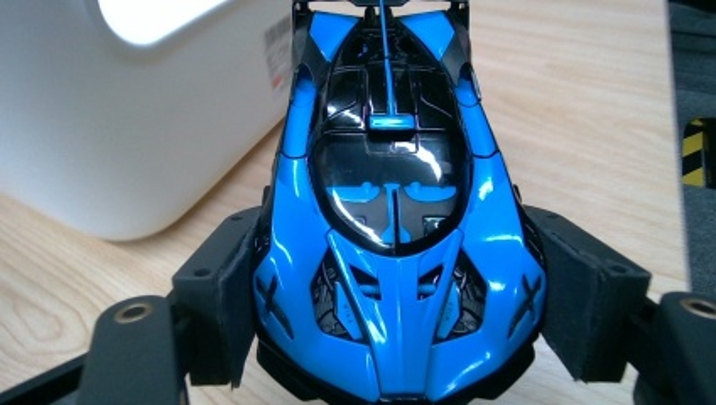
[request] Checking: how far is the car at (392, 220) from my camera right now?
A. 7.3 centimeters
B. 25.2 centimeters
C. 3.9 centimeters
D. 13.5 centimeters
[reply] A.
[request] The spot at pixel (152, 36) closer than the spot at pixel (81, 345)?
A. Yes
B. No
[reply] A.
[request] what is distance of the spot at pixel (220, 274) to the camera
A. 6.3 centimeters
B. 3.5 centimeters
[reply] A.
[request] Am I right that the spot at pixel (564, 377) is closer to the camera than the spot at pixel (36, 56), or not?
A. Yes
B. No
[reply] B.
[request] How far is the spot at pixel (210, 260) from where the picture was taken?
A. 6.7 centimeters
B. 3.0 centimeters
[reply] A.
